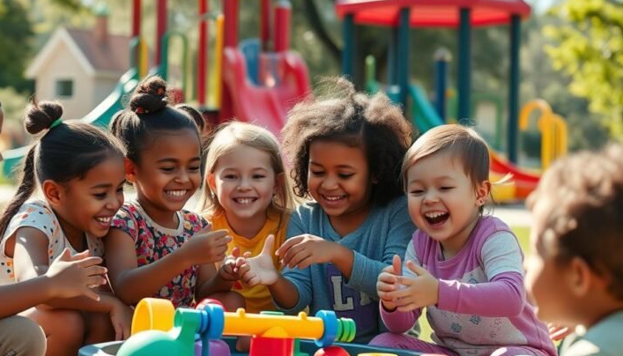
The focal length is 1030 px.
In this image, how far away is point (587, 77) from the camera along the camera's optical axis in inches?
743

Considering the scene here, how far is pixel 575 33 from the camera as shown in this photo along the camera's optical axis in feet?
61.6

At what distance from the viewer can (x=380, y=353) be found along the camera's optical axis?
314 centimetres

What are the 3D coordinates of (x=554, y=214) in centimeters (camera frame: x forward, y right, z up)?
(219, 51, -8)

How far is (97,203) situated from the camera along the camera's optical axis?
12.3 ft

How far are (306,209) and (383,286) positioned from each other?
1.30 metres

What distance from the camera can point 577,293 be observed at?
222cm

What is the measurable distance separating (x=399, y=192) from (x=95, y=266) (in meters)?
1.48

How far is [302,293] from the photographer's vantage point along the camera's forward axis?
4042mm

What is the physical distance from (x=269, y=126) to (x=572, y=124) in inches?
1935

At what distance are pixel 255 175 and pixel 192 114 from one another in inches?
16.7

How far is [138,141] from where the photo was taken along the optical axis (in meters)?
4.11

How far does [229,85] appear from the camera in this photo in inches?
586

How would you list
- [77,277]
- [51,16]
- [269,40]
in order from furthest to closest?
[51,16], [269,40], [77,277]

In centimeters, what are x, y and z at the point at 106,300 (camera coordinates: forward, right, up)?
(361, -72, -43)

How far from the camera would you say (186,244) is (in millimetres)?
3555

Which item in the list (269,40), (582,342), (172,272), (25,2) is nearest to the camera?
(582,342)

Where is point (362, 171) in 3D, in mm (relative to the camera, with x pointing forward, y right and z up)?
(4044, 200, 26)

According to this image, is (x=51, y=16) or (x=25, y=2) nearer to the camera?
(x=25, y=2)

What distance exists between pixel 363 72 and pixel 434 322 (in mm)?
26417

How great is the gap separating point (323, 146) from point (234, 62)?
10698mm

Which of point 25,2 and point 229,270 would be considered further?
point 25,2

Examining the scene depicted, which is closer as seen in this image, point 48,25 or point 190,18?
point 190,18
